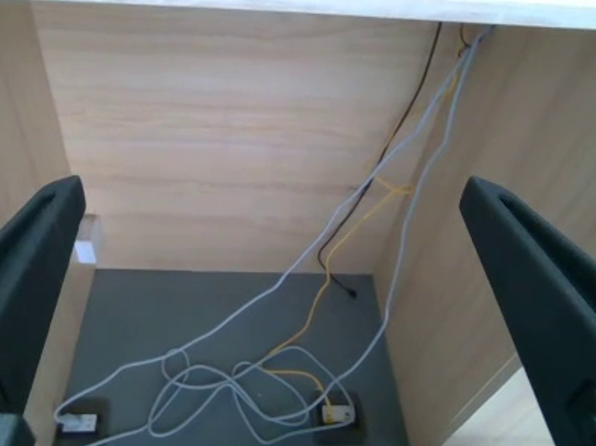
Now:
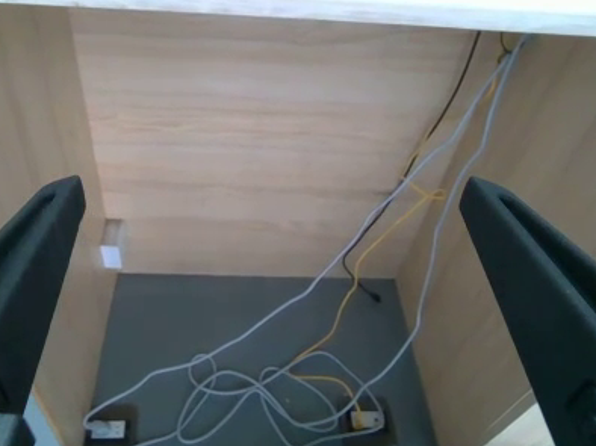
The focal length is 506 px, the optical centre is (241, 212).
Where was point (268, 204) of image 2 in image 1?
[240, 200]
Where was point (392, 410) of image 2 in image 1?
[363, 404]
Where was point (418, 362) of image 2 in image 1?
[390, 357]
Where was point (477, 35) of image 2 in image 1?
[438, 28]
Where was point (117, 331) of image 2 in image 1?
[92, 326]
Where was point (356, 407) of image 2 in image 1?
[326, 401]
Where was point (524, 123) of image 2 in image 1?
[483, 117]
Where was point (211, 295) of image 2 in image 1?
[187, 290]
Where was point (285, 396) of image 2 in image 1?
[256, 391]
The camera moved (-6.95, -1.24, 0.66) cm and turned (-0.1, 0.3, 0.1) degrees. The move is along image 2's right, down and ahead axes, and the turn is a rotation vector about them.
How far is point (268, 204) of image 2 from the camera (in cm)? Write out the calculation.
Same point in image 1: (240, 200)
Lens distortion: small
Without the rotation = (240, 200) rotated by (0.1, -0.3, -0.1) degrees = (237, 199)
Parallax in x = 237 − 268 = -31 px
Pixels from centre = 237 − 241 = -4 px
Depth = (focal length × move right − pixels from centre × move ahead) ÷ parallax = (506 × (-6.95) − (-4) × 0.66) ÷ (-31) = (-3516.7 − (-2.64)) ÷ (-31) = -3514.06 ÷ (-31) = 113.4 cm
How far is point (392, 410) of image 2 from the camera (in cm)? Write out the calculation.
Same point in image 1: (363, 404)
Lens distortion: small
Without the rotation = (363, 404) rotated by (0.1, -0.3, -0.1) degrees = (360, 403)
Parallax in x = 360 − 392 = -32 px
Pixels from centre = 360 − 241 = 119 px
Depth = (focal length × move right − pixels from centre × move ahead) ÷ parallax = (506 × (-6.95) − 119 × 0.66) ÷ (-32) = (-3516.7 − 78.54) ÷ (-32) = -3595.24 ÷ (-32) = 112.4 cm
